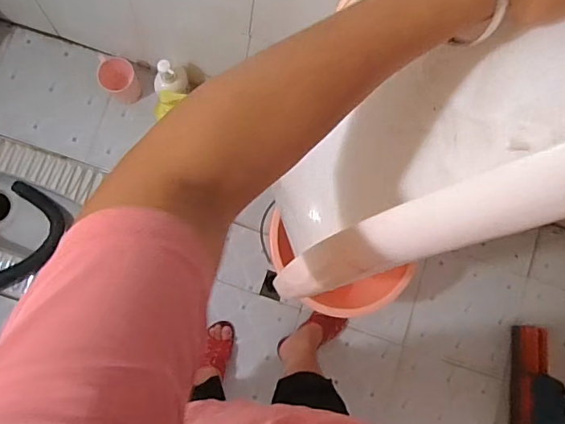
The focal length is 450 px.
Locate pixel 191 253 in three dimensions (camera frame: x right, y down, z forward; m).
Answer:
(-0.039, 0.018, 0.192)

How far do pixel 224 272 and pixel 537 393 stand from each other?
34.62 inches

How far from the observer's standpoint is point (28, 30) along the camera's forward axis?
3.606ft

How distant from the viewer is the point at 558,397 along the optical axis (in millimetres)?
1225

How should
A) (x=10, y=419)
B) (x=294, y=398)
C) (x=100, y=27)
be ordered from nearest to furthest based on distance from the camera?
(x=10, y=419), (x=294, y=398), (x=100, y=27)

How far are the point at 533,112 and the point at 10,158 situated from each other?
118.1 cm

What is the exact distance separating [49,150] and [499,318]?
1.314 meters

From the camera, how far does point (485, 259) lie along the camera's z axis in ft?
4.476

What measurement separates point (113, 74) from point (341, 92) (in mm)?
966

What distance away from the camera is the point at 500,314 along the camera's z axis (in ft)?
4.416

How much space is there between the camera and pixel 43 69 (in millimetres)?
1116

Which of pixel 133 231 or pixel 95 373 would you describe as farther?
pixel 133 231

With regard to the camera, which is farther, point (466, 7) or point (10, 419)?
point (466, 7)

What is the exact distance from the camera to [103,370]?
0.146 meters

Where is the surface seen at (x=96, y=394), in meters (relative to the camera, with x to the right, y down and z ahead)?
(-0.058, 0.057, 0.141)

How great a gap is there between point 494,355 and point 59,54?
4.718 feet

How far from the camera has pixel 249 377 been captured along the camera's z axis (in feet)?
4.036

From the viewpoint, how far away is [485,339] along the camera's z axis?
1.337 meters

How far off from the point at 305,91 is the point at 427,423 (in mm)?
1275

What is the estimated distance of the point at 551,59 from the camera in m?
0.278

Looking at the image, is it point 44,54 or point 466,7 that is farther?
point 44,54

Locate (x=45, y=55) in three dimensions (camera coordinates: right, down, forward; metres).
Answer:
(-0.614, -0.405, 1.116)

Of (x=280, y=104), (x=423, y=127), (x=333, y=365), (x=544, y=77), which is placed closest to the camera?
(x=280, y=104)
